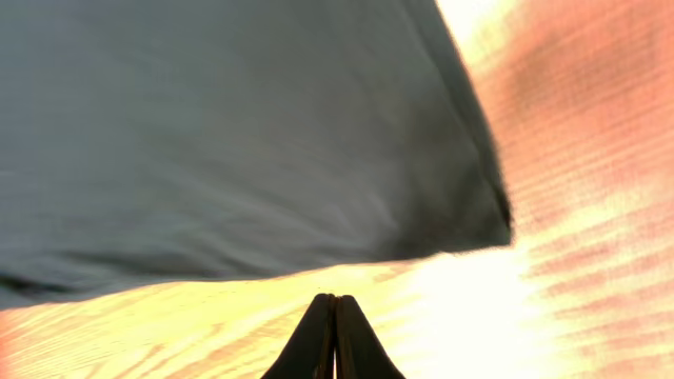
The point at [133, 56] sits 0.16 metres from the camera.
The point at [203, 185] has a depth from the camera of 0.17 metres.
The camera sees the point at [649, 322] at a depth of 0.12 metres.
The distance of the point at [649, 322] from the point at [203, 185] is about 0.19 metres.
